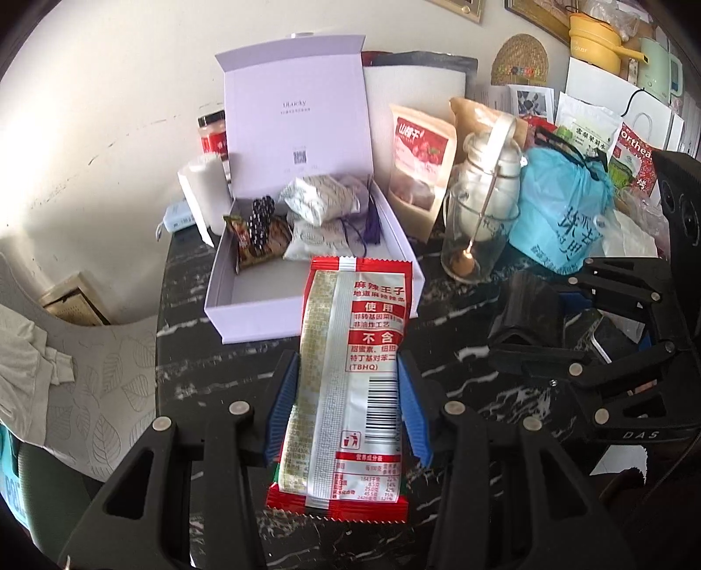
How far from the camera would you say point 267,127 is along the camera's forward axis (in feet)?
1.161

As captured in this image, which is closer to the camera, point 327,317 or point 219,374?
point 327,317

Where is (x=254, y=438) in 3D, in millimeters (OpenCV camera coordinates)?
(-28, 47, 69)

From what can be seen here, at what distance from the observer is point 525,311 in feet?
0.378

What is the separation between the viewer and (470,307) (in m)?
0.309

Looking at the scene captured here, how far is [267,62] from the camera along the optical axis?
0.311 metres

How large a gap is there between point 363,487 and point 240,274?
317mm

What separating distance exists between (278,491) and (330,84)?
0.476m

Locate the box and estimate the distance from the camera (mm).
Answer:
(246, 316), 255 mm

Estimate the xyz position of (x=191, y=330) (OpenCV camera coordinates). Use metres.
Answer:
(-0.195, 0.059, 0.293)

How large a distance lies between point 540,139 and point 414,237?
250 millimetres

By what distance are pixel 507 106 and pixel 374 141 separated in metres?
0.402

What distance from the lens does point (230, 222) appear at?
13.39 inches

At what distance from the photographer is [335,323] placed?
0.132 meters

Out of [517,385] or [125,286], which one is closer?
[517,385]

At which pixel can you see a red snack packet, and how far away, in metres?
(351, 386), 0.112 metres

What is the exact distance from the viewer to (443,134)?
27.7 cm

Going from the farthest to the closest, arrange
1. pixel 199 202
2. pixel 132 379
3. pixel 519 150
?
pixel 132 379
pixel 199 202
pixel 519 150

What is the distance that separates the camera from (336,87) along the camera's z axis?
34.4cm
